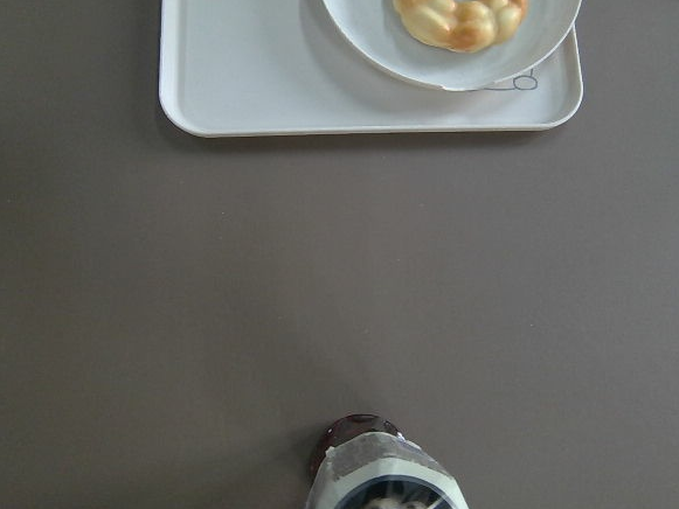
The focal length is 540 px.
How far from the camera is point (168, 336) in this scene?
0.364 meters

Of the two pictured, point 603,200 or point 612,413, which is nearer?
point 612,413

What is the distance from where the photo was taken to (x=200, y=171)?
387mm

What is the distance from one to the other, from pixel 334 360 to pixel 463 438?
0.099 m

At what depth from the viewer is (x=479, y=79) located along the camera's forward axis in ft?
1.315

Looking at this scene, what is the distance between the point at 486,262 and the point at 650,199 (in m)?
0.134

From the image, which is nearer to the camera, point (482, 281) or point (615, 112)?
point (482, 281)

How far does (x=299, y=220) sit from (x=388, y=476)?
22.3cm

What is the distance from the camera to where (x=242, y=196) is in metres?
0.385

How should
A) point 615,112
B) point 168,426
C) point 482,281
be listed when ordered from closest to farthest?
1. point 168,426
2. point 482,281
3. point 615,112

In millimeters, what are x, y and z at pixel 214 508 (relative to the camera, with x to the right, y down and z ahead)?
(-78, 160, 344)

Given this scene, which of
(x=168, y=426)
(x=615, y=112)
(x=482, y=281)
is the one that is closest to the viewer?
(x=168, y=426)

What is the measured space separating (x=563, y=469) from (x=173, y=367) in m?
0.266

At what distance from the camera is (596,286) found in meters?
0.380

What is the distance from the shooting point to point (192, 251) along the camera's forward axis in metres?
0.376

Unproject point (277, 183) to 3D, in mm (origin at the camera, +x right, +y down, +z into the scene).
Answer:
(-44, -50, 387)

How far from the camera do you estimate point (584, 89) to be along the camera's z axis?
41.0 centimetres

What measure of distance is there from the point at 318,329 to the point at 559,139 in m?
0.227

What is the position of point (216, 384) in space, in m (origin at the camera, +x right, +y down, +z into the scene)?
(-0.080, 0.085, 0.359)

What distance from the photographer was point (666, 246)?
388 mm

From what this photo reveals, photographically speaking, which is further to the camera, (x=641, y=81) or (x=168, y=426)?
(x=641, y=81)

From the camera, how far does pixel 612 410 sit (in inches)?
14.32

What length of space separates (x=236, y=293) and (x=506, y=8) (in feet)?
0.911
